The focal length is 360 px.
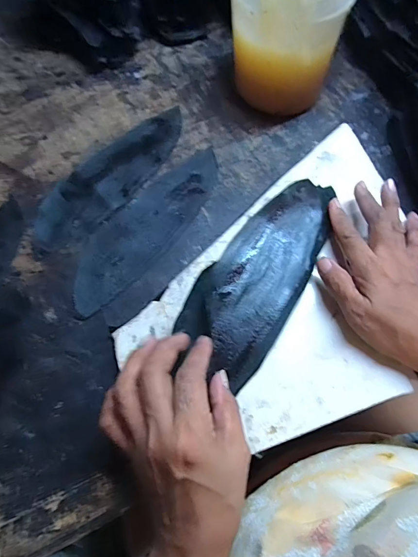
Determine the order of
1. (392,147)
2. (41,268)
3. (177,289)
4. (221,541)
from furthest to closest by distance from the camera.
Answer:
(392,147)
(41,268)
(177,289)
(221,541)

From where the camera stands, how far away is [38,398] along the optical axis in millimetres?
316

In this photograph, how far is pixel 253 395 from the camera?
286mm

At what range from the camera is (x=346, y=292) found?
0.284 metres

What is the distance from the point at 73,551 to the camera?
604 mm

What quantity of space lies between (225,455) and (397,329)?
0.526 ft

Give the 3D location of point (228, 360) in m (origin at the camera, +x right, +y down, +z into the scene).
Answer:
(0.017, 0.065, 0.281)

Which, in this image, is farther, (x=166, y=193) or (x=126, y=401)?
(x=166, y=193)

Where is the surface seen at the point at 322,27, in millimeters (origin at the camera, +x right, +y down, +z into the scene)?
(109, -236, 348)

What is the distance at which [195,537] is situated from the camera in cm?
20.5

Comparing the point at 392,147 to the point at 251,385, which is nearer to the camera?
the point at 251,385

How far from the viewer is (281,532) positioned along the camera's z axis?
23.0 cm

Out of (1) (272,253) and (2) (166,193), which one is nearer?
(1) (272,253)

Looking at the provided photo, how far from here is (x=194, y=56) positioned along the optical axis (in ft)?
1.576

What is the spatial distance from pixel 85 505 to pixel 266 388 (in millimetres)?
166

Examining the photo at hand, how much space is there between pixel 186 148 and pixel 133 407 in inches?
11.61

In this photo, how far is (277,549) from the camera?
0.224 metres

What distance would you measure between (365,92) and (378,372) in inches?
13.78

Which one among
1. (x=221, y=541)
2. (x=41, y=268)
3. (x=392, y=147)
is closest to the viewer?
(x=221, y=541)

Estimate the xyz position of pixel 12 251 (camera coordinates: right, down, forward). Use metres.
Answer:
(-0.190, -0.025, 0.378)

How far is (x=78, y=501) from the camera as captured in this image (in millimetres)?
282

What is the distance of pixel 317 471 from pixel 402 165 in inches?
12.80

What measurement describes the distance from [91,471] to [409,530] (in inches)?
9.13
